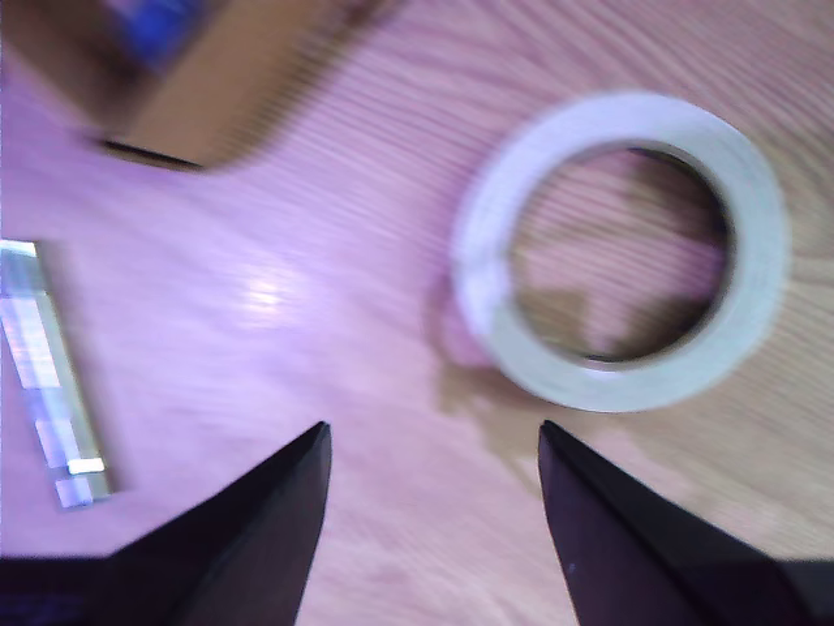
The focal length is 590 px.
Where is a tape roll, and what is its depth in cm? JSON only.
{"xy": [653, 123], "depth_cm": 21.2}
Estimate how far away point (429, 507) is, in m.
0.24
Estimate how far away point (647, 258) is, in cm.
22.6
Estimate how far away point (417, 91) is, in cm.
22.8
